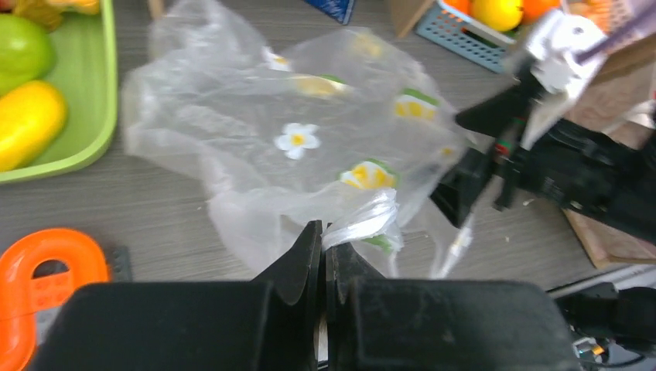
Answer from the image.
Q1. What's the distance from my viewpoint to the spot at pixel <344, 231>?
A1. About 4.8 inches

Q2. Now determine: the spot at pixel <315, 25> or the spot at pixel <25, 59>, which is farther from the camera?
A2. The spot at pixel <315, 25>

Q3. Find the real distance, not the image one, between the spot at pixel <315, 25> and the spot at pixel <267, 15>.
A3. About 3.1 inches

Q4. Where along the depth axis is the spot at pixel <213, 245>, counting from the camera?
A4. About 16.4 inches

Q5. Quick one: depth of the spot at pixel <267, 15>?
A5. About 20.4 inches

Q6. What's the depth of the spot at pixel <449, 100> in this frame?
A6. About 23.3 inches

